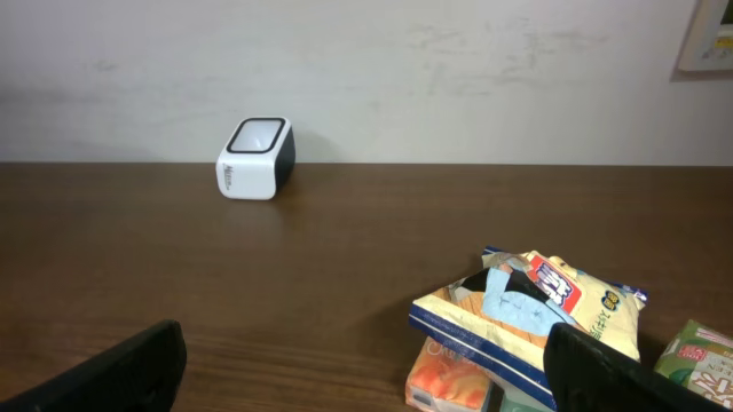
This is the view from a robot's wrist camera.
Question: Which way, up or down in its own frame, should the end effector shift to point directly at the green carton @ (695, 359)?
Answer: down

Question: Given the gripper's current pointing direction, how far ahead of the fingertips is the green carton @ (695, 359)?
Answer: 8.9 centimeters

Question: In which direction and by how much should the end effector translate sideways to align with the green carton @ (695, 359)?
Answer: 19.5 centimeters right

